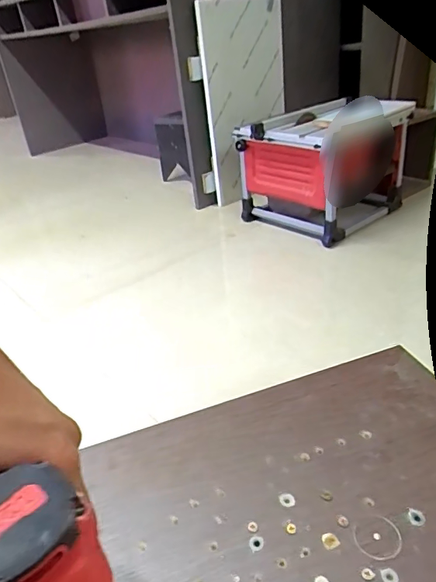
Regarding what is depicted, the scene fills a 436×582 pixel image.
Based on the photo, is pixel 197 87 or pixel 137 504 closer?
pixel 137 504

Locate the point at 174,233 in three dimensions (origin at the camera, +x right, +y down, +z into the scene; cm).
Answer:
(-13.5, -18.1, 142.2)

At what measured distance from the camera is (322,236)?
4.178 feet

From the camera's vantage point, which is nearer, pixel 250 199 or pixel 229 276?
pixel 229 276

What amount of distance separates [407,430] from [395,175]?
1133 millimetres

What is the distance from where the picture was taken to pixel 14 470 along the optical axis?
20.7 cm

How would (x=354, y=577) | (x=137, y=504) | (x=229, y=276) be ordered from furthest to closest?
(x=229, y=276)
(x=137, y=504)
(x=354, y=577)

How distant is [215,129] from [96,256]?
0.60m

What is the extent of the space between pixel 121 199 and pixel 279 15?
2.823 ft

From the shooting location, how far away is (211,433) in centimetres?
46.4

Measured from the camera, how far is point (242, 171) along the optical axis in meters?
1.45

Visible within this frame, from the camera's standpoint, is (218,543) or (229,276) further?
(229,276)

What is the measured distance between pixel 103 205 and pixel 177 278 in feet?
2.56

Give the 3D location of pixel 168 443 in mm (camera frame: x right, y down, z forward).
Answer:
(-49, 153, 456)

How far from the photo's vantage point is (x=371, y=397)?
0.48 m

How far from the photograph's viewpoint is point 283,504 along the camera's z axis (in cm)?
38.6

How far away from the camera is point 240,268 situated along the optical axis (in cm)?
125.1

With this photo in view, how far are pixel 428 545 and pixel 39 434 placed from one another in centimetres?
30.0

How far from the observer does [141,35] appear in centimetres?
220.8

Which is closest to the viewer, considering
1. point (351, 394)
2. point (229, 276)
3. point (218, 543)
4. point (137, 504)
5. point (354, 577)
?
point (354, 577)

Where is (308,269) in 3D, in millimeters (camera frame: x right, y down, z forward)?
(241, -57, 1210)

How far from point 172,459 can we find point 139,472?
1.32 inches

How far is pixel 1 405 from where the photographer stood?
224 millimetres
